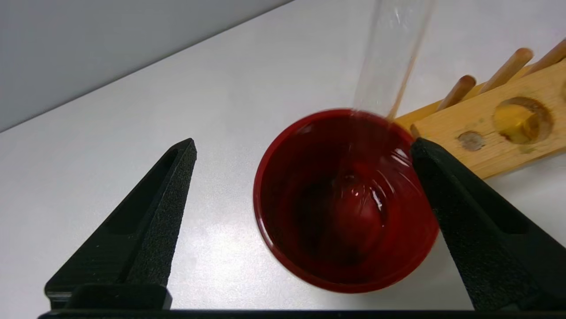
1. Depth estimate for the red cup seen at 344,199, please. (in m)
0.188 meters
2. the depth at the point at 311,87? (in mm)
248 millimeters
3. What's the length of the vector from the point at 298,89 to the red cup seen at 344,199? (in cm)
11.0 centimeters
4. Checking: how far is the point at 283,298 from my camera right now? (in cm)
20.6 centimeters
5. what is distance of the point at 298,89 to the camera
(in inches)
9.8 inches
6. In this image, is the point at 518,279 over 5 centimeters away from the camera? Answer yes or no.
yes
